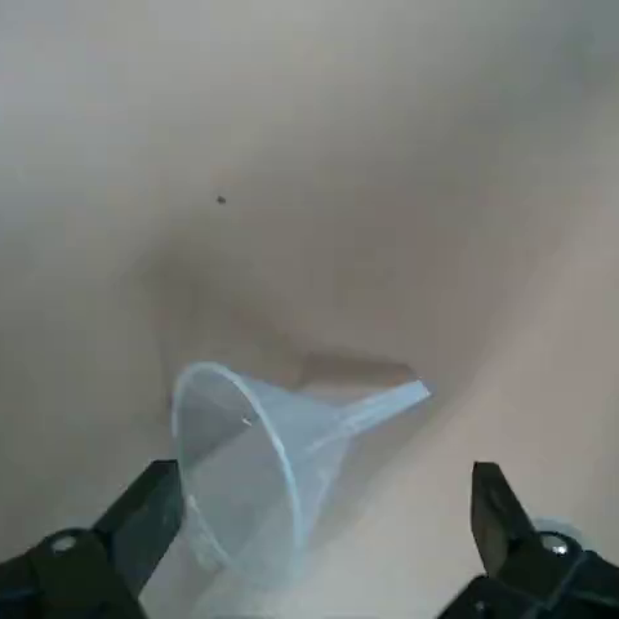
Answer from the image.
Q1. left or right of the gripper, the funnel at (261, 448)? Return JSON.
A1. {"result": "left"}

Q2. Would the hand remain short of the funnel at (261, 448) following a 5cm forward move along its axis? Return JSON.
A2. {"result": true}

